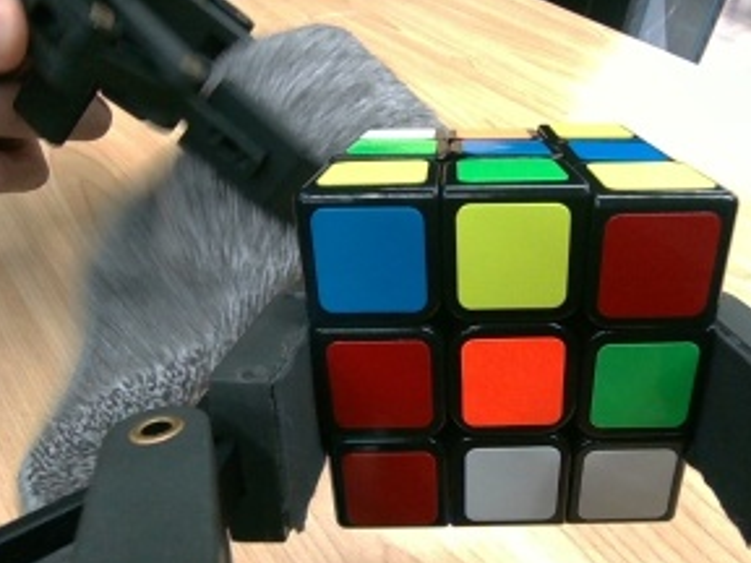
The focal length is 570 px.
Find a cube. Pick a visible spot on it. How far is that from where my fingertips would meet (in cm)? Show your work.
Where the fingertips would meet: pixel (497, 316), depth ≈ 11.2 cm
Cube: pixel (515, 324), depth ≈ 8.0 cm
Forward = object depth - fingertip depth = 8.0 - 11.2 = -3.2 cm
Right of the fingertips ≈ 0.0 cm
Down from the fingertips ≈ -0.1 cm
Straight-line distance = √(forward² + right² + down²) = √((-3.2)² + 0.0² + (-0.1)²) = 3.2 cm
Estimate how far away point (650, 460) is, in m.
0.089
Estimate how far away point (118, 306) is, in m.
0.221
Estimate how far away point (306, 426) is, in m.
0.079
